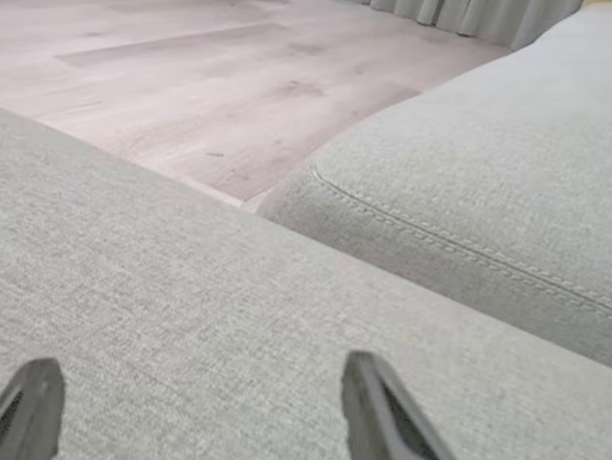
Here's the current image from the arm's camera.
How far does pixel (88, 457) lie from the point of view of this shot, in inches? ~5.1 inches
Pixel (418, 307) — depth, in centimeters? ~23.6 centimeters
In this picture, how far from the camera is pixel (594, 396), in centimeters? ~21.7 centimeters
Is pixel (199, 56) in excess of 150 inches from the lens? no
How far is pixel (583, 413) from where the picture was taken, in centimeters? ~20.7 centimeters
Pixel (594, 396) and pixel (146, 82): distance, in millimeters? ~1585 millimeters
